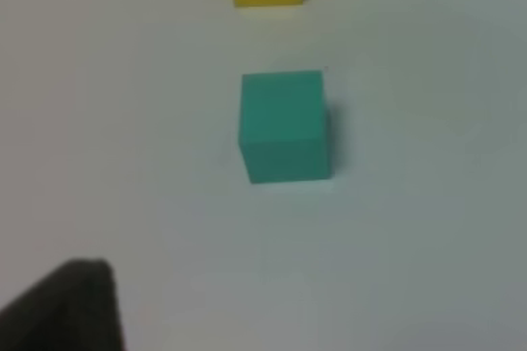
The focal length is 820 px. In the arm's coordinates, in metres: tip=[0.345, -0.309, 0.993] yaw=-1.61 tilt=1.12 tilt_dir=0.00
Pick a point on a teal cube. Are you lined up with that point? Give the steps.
Teal cube: pixel (284, 124)
Where the gripper would land, going straight down: below the image
Error right in the image ≈ -0.052 m
Error up in the image ≈ 0.178 m
Image right, in the arm's axes = (cos(yaw), sin(yaw)) = (cos(-1.61), sin(-1.61)) = (-0.039, -0.999)
Image up, in the arm's axes = (-sin(yaw), cos(yaw)) = (0.999, -0.039)
Move = error right × image right + error up × image up = -0.052 × (-0.039, -0.999) + 0.178 × (0.999, -0.039) = (0.180, 0.045) m
New position = tip + move = (0.345, -0.309) + (0.180, 0.045) = (0.525, -0.264) m
Distance to move = √(0.180² + 0.045²) = 0.186 m
Lined up (within 0.02 m)? 0.186 ≥ 0.02, so no
